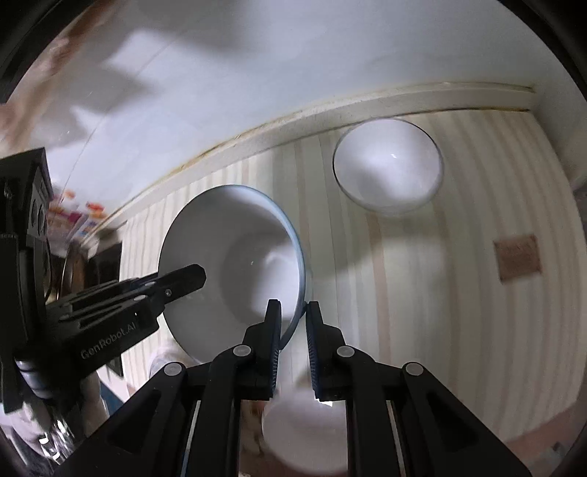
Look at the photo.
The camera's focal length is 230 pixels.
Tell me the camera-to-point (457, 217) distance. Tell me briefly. It's roughly 19.5 centimetres from the lens.
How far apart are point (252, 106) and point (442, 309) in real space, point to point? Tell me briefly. approx 32.3 centimetres
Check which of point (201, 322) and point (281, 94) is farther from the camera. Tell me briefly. It would be point (281, 94).
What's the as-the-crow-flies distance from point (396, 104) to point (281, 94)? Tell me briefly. Around 14.6 centimetres, point to point.
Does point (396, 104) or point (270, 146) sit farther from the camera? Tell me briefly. It would be point (270, 146).
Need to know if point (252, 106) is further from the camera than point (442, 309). yes
